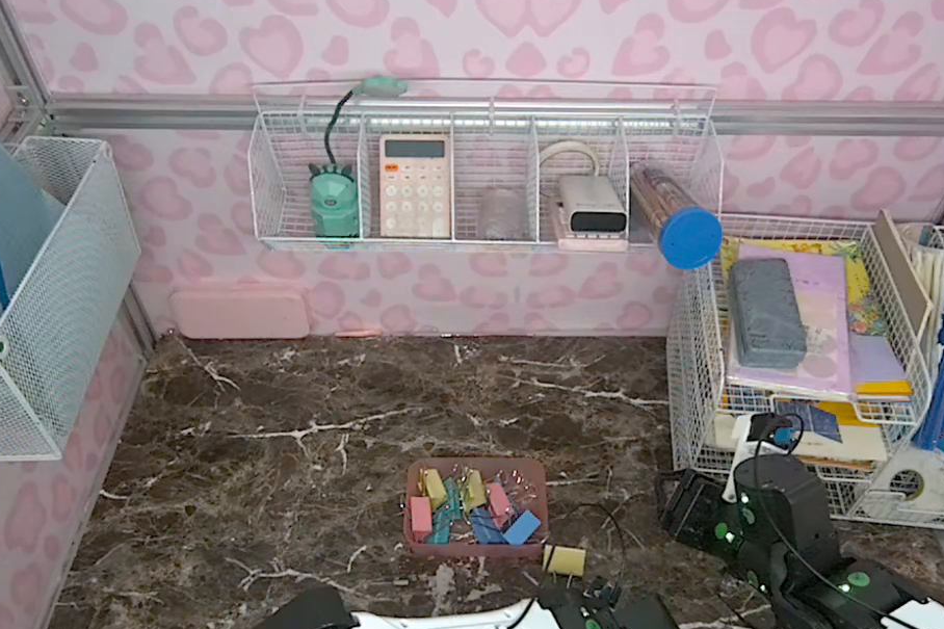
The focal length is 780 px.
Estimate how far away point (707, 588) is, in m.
0.954
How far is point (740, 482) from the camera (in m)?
0.627
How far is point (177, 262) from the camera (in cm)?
116.4
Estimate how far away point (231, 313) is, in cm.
120.1
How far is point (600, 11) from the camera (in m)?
0.900
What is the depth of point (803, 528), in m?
0.610
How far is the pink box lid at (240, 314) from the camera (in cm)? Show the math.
Endpoints: (169, 314), (310, 314)
Real size ≈ 22.2 cm
Size in pixels = 310 − 169 = 141 px
Distance from the camera = focal length × real size ÷ size in pixels = 780 × 22.2 ÷ 141 = 122.8 cm
